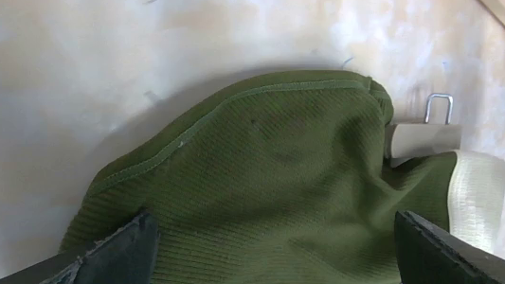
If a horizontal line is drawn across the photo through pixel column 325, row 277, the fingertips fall above it.
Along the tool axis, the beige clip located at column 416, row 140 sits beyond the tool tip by 3.5 in.
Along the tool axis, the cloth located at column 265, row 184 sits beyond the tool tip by 1.2 in.
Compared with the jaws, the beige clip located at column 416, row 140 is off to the right.
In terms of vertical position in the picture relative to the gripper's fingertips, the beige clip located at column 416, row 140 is further up.
